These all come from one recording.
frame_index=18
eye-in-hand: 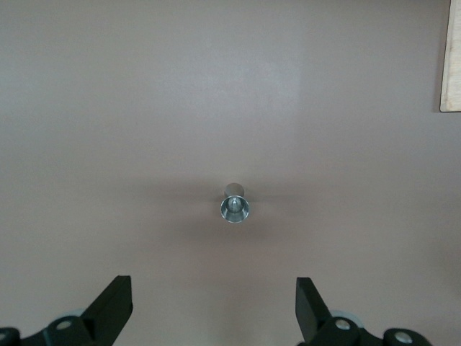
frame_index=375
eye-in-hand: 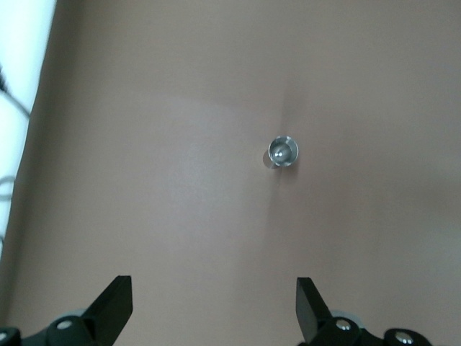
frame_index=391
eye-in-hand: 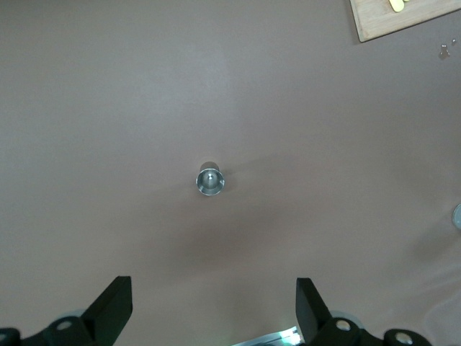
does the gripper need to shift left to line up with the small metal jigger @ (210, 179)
yes
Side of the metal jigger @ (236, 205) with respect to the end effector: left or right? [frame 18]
right
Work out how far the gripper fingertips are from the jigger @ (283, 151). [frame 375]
approximately 32.4 cm
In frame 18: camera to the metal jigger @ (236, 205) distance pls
approximately 48.8 cm
